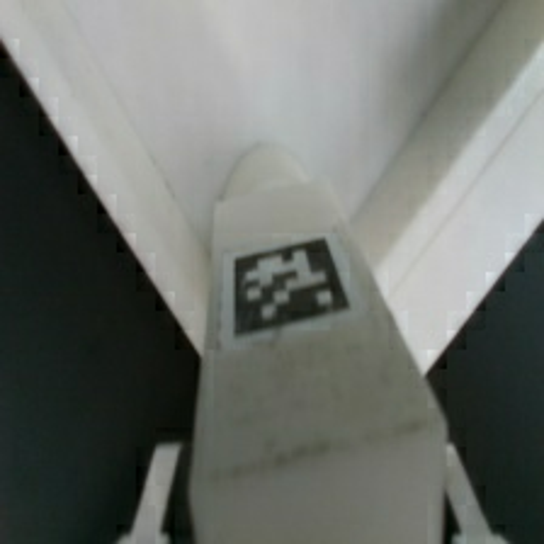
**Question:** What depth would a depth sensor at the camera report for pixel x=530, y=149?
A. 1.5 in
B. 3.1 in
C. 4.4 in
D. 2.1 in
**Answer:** C.

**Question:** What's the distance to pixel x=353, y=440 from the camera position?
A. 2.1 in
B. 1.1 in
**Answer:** A.

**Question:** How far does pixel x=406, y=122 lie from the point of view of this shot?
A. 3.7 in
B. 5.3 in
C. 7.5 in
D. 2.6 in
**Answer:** B.

